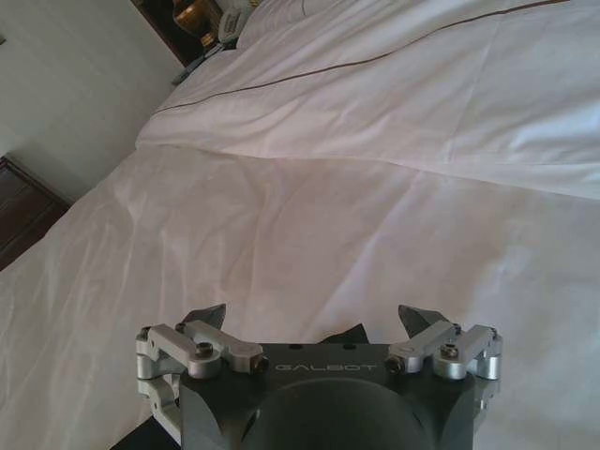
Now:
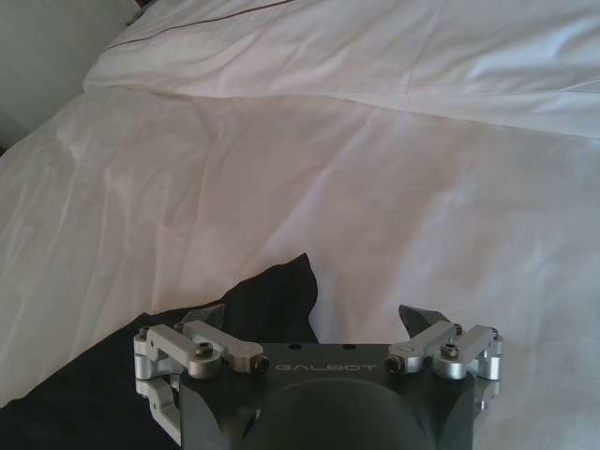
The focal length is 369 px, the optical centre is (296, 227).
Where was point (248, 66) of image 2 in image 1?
[292, 130]
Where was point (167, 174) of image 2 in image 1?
[220, 236]
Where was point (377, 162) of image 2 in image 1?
[425, 228]
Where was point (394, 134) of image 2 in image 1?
[439, 199]
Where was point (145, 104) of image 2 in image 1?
[194, 163]
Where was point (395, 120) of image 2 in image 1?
[439, 184]
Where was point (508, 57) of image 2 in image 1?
[551, 127]
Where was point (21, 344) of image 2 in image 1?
[93, 404]
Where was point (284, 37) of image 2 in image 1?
[325, 105]
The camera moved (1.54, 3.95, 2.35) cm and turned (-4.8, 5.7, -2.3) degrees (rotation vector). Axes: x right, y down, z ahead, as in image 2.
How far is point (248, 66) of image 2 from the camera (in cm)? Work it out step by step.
In image 1: (292, 130)
Lens distortion: small
Corrected for the turn = (292, 130) rotated by (4.8, -5.7, 2.3) degrees = (259, 95)
Disparity in y = 95 - 66 = 29 px
Pixels from centre = 95 - 227 = -132 px
Depth = (focal length * move down - pixels from centre * move ahead) / disparity = (369 * 3.95 - (-132) * 2.35) / 29 = (1457.55 - (-310.2)) / 29 = 1767.75 / 29 = 61.0 cm
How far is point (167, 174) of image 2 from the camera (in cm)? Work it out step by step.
In image 1: (220, 236)
Lens distortion: small
Corrected for the turn = (220, 236) rotated by (4.8, -5.7, 2.3) degrees = (181, 201)
Disparity in y = 201 - 174 = 27 px
Pixels from centre = 201 - 227 = -26 px
Depth = (focal length * move down - pixels from centre * move ahead) / disparity = (369 * 3.95 - (-26) * 2.35) / 27 = (1457.55 - (-61.1)) / 27 = 1518.65 / 27 = 56.2 cm
